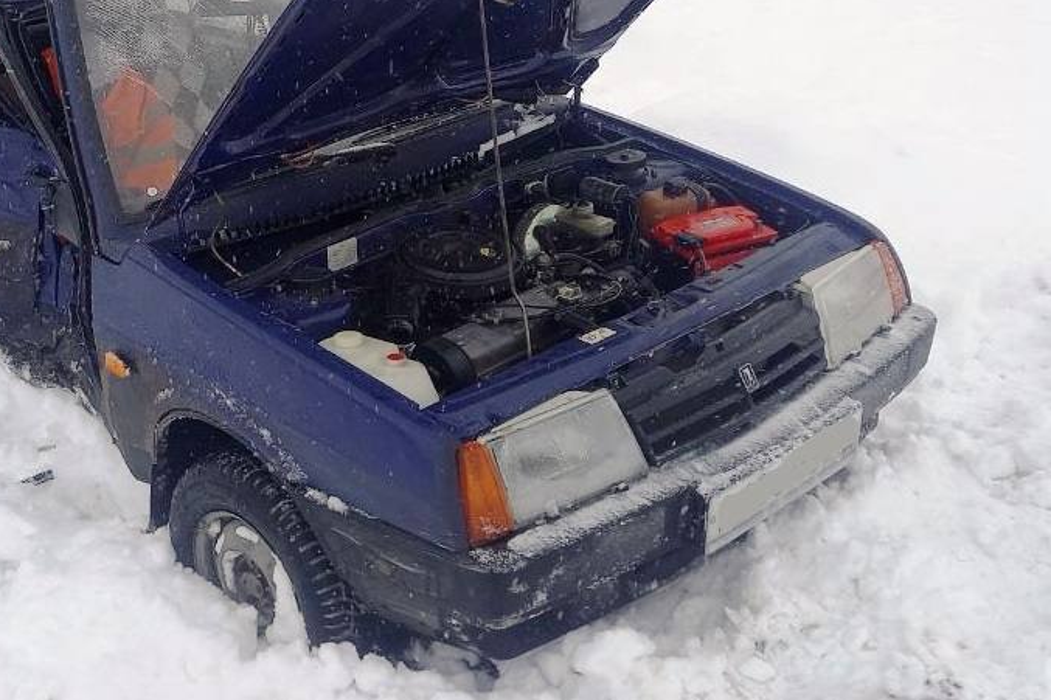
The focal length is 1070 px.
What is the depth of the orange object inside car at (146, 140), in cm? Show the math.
Edge pixels: (131, 68), (148, 197)
True span ≈ 33.4 cm
Apparent span = √((148 − 131)² + (197 − 68)²) = 130 px
Distance from the camera = focal length × true span / apparent span = 1070 × 33.4 / 130 = 274.9 cm
